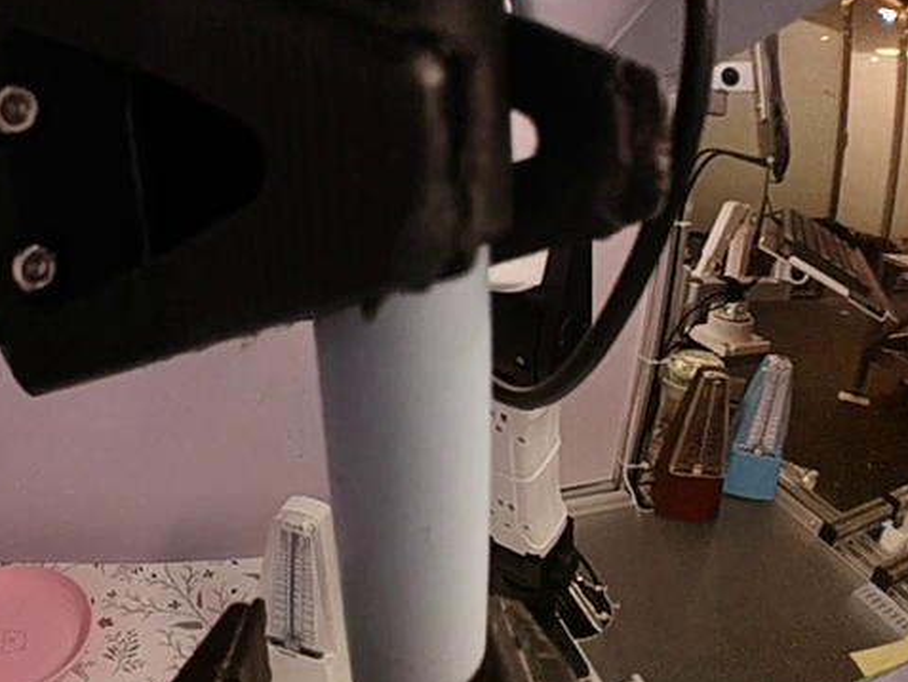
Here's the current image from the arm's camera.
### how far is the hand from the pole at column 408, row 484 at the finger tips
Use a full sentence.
The gap from the gripper tips to the pole at column 408, row 484 is around 0.047 meters.

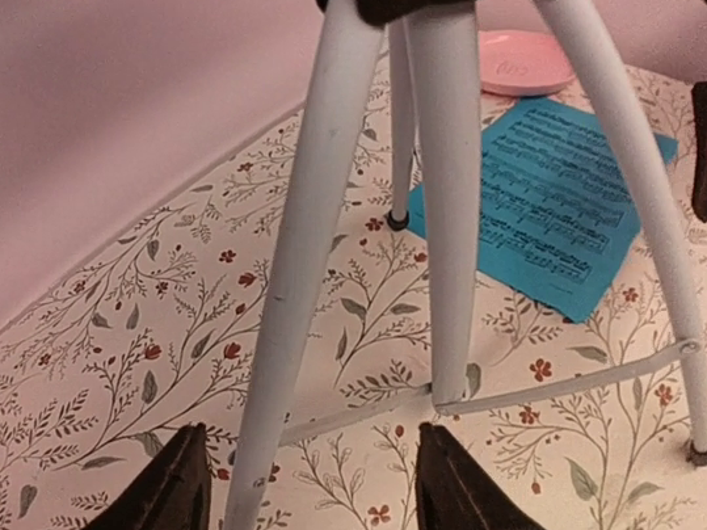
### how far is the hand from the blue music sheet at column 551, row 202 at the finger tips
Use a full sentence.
The gap from the gripper tips to the blue music sheet at column 551, row 202 is around 0.371 meters.

